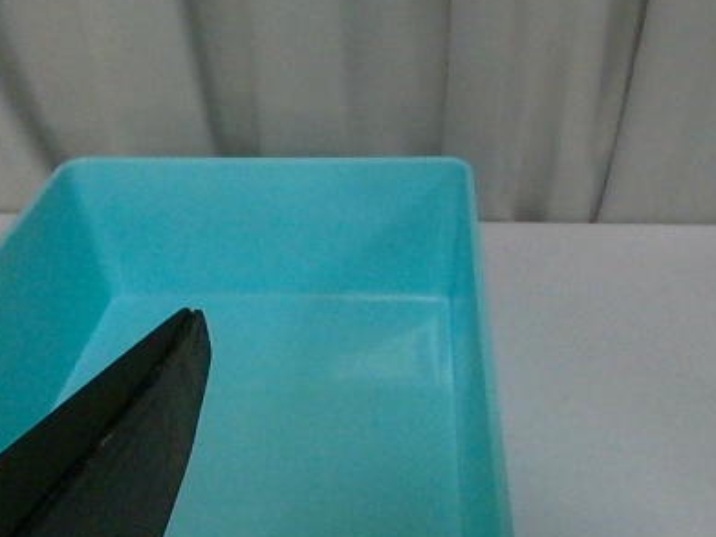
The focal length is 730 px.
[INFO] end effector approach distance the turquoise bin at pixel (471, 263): 20.8 cm
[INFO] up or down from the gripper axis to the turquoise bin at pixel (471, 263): down
